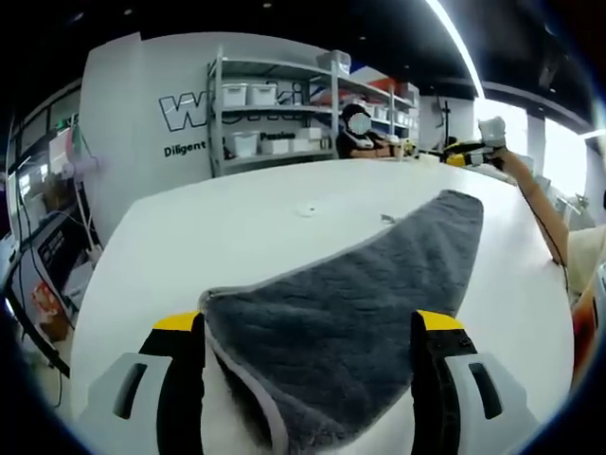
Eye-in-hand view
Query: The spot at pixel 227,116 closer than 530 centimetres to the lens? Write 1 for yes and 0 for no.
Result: 1
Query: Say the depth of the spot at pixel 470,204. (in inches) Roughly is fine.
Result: 18 inches
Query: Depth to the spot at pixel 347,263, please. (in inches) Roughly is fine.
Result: 9 inches
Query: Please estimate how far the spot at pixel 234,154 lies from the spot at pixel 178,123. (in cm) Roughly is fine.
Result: 86 centimetres
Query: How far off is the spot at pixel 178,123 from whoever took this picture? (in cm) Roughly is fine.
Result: 178 centimetres
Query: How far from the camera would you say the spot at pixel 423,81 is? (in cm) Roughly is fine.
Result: 363 centimetres
